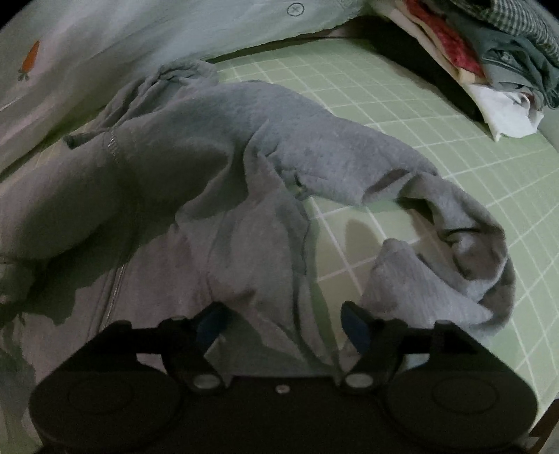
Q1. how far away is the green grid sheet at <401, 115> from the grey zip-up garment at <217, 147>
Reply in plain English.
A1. Going straight from the grey zip-up garment at <217, 147> to the green grid sheet at <401, 115> covers 232 millimetres.

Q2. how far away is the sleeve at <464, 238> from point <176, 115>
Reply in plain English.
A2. Going straight from point <176, 115> to the sleeve at <464, 238> covers 215 millimetres.

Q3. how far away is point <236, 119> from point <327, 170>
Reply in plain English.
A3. Going straight from point <327, 170> to point <236, 119> covers 81 millimetres.

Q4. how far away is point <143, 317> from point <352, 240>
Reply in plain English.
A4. Going straight from point <352, 240> to point <143, 317> covers 154 millimetres.

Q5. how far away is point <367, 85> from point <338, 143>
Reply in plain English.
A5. Going straight from point <338, 143> to point <367, 85> covers 206 millimetres.

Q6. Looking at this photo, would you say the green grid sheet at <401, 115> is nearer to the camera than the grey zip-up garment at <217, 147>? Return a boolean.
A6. False

